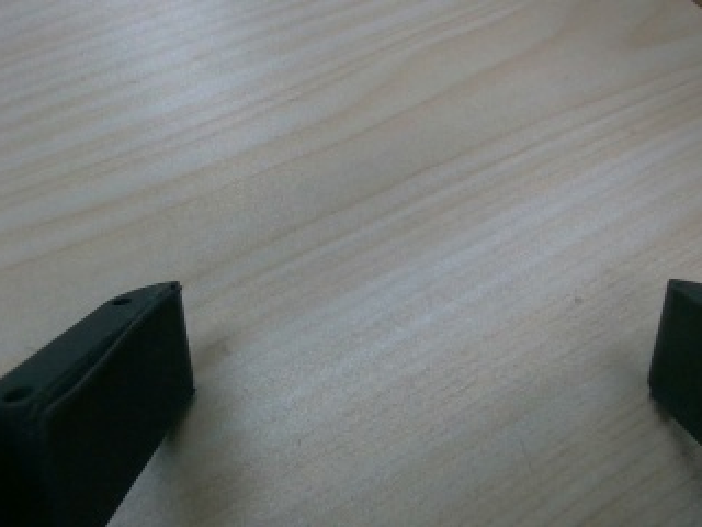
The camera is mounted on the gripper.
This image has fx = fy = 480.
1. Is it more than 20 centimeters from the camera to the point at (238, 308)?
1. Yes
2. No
2
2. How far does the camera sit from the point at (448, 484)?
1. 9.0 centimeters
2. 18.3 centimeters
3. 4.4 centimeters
1
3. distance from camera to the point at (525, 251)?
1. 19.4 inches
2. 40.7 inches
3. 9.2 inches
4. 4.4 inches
4
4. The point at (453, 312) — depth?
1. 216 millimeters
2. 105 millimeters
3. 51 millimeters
2
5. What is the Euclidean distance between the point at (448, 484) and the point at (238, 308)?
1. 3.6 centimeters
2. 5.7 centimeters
2
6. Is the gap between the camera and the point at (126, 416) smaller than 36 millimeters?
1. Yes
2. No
2
